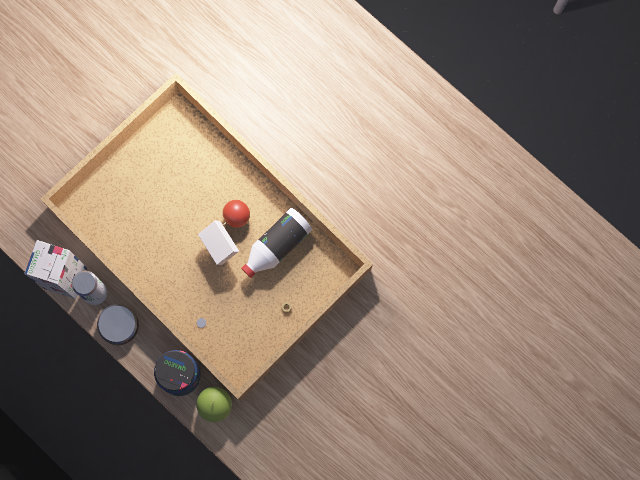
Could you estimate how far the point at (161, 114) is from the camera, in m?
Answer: about 2.7m
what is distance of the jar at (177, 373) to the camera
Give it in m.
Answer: about 2.4m
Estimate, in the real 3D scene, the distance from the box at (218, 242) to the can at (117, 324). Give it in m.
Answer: about 0.3m
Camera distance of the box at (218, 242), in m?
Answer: about 2.5m
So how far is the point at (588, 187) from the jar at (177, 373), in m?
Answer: about 1.6m
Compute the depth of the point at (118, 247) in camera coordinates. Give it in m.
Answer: about 2.6m
